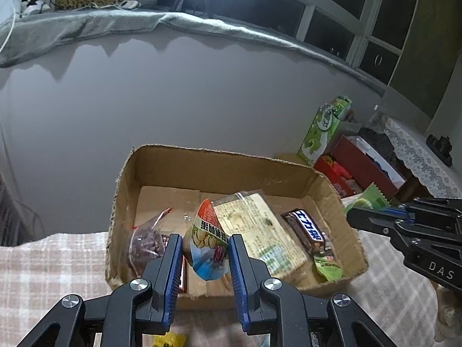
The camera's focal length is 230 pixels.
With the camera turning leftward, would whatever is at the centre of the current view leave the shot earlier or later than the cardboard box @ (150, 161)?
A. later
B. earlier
B
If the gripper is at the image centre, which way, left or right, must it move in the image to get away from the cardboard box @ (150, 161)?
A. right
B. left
A
